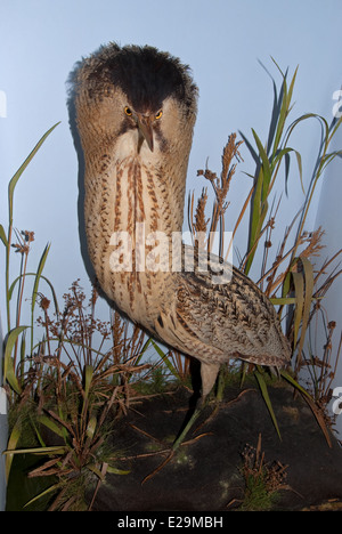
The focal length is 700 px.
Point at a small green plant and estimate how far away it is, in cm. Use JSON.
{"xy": [261, 479], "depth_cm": 91.9}
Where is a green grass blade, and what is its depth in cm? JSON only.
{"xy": [22, 170], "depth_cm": 89.6}
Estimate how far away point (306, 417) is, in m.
1.059
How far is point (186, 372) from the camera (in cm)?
114.8
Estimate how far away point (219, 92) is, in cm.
100.1
